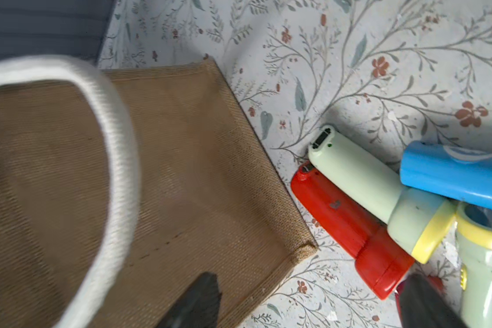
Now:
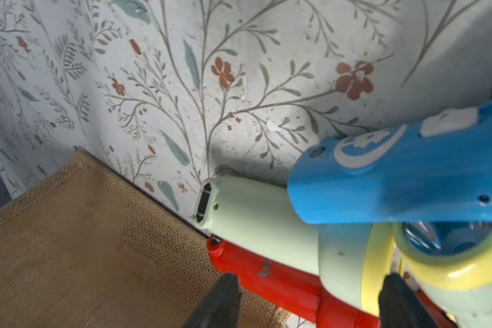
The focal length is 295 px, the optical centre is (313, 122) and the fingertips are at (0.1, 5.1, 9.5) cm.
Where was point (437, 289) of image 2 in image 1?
[478, 245]
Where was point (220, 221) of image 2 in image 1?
[325, 156]
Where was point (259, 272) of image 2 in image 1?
[330, 204]
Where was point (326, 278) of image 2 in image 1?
[394, 223]
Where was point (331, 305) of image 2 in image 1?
[374, 249]
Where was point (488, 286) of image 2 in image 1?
out of view
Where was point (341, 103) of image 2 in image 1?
[452, 124]
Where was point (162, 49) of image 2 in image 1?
[343, 31]
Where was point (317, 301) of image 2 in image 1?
[363, 243]
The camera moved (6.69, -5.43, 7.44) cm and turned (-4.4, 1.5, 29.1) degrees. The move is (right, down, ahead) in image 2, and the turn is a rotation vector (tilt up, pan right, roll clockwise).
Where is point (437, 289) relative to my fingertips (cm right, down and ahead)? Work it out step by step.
Match in image 1: (478, 245)
Lens distortion: small
Without the rotation = (478, 245) rotated by (4.4, -1.5, -29.1) degrees = (498, 129)
Shift in y = 129 - 289 = -160 px
Pixels from centre = 129 - 122 = 7 px
Depth = (focal length * move down - pixels from centre * move ahead) / shift = (295 * (-5.43) - 7 * 7.44) / (-160) = (-1601.85 - 52.08) / (-160) = -1653.93 / (-160) = 10.3 cm
Right of the camera: about 4.4 cm
Down from the camera: about 5.4 cm
Offset = (right, down, depth) - fingertips = (4.4, 5.4, 10.3) - (0.1, 5.1, 9.5) = (4.3, 0.3, 0.8) cm
Between the fingers? maybe
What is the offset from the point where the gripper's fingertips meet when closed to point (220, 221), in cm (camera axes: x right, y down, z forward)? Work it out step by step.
Match in image 1: (325, 156)
Lens distortion: small
Without the rotation = (325, 156) rotated by (4.4, -1.5, -29.1) degrees = (327, 126)
Shift in x = 327 - 220 = 107 px
Pixels from centre = 327 - 313 = 14 px
Depth = (focal length * move right - pixels from centre * move ahead) / shift = (295 * 6.69 - 14 * 7.44) / 107 = (1973.55 - 104.16) / 107 = 1869.39 / 107 = 17.5 cm
Right of the camera: about -5.5 cm
Down from the camera: about 5.5 cm
Offset = (right, down, depth) - fingertips = (-5.5, 5.5, 17.5) - (0.1, 5.1, 9.5) = (-5.6, 0.4, 8.0) cm
Between the fingers? no
